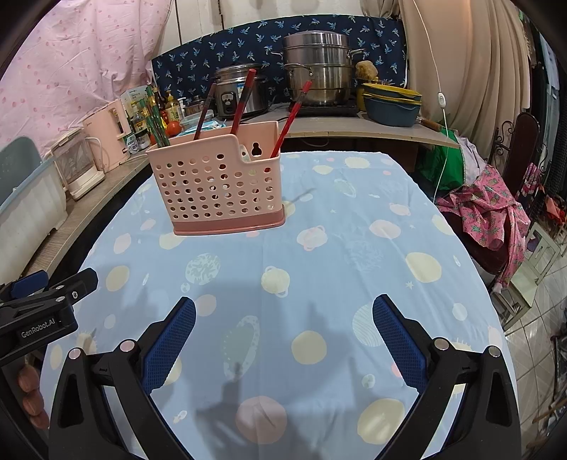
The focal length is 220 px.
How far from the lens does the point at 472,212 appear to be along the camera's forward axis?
658mm

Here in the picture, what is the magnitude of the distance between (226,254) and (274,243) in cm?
6.7

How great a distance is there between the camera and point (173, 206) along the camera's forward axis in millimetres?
301

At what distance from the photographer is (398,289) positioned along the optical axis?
8.96 inches

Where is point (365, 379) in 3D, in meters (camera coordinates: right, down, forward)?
(0.074, 0.131, 0.162)

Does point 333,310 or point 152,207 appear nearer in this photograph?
point 333,310

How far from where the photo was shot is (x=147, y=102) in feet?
0.796

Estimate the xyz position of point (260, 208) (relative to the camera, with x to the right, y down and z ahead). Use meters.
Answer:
(-0.034, -0.042, 0.312)

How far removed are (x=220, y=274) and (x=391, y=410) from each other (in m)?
0.247

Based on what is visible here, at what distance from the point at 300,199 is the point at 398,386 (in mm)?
315

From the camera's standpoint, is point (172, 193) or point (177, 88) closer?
point (172, 193)

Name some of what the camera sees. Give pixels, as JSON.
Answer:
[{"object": "rice cooker", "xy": [237, 92]}]

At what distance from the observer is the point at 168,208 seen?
0.305 m

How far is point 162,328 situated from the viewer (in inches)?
2.90

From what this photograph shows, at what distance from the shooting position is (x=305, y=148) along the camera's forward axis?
698 millimetres

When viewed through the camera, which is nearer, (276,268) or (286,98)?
(276,268)

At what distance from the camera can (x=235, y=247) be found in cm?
29.9

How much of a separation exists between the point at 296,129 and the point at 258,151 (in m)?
0.393
